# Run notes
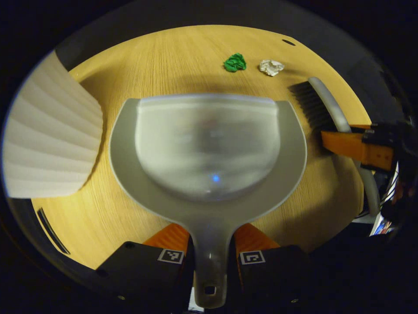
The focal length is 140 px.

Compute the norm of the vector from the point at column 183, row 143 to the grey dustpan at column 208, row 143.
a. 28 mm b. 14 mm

a

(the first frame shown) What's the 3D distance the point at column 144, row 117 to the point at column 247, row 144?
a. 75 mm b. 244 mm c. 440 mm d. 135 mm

d

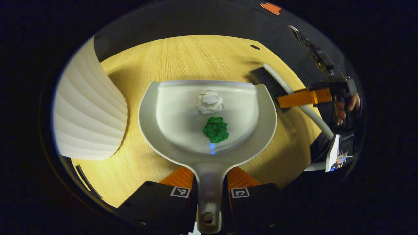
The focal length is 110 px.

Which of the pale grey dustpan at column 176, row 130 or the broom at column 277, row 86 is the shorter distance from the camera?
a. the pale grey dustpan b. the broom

a

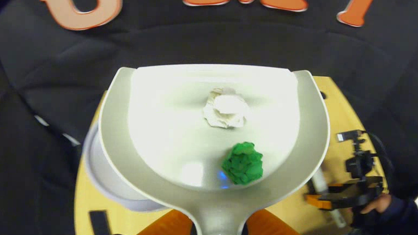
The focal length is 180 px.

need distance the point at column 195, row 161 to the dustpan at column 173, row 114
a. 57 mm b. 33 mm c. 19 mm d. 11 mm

a

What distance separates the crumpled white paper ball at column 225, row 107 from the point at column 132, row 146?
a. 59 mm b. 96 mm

b

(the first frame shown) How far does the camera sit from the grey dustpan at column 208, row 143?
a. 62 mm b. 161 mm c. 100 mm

b

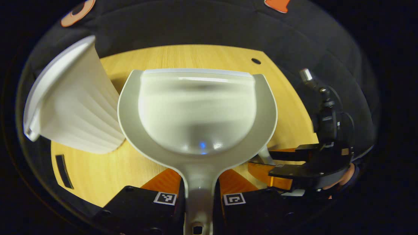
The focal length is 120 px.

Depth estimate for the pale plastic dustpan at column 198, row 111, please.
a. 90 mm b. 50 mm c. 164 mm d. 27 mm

c

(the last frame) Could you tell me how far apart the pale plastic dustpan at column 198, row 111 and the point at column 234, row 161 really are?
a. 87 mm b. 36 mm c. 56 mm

a

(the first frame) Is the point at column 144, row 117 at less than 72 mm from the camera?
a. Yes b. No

b

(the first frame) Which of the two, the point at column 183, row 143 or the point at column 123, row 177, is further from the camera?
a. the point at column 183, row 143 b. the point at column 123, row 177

a

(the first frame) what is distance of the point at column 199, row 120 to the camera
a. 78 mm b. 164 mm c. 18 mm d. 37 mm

b

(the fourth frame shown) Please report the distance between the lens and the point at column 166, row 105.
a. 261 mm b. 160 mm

b

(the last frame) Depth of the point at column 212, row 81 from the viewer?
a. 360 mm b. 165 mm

b

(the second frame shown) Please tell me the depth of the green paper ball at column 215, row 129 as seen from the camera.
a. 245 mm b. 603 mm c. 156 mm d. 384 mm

c

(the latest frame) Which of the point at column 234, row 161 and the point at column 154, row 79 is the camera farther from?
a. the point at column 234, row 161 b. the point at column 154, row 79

b

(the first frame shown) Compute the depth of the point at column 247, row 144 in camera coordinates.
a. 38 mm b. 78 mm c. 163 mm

c

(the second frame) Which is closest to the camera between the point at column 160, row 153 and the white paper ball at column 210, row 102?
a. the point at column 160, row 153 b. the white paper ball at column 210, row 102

a

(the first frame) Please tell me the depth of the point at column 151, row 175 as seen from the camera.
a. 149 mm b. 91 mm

a

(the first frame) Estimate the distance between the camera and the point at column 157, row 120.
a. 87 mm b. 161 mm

b

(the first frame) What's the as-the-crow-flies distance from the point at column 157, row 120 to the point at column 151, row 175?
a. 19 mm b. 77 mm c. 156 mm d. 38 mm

b

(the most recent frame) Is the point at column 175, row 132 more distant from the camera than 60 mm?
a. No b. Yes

b

